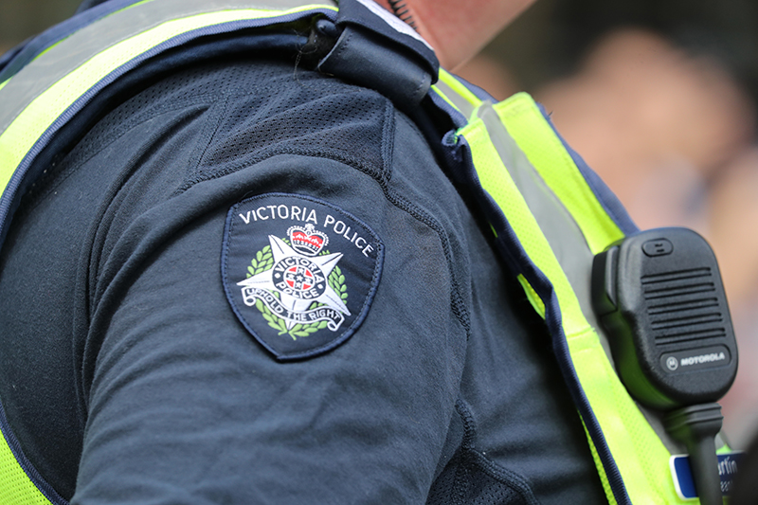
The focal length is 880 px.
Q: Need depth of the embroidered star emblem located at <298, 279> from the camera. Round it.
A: about 47 cm
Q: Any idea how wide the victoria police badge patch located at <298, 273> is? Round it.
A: about 9 cm
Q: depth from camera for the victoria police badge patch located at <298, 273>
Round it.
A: about 47 cm
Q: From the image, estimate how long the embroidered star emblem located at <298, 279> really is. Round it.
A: about 6 cm
